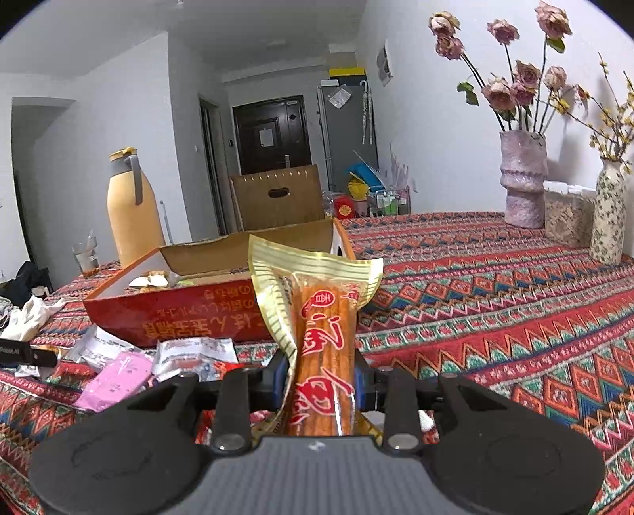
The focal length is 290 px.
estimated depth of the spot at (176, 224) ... 274.3 cm.
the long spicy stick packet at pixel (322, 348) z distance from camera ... 12.5 cm.
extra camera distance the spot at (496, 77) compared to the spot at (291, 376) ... 28.5 cm.
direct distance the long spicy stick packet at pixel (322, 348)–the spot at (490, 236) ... 57.0 cm.
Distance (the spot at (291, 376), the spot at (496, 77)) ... 65.0 cm.
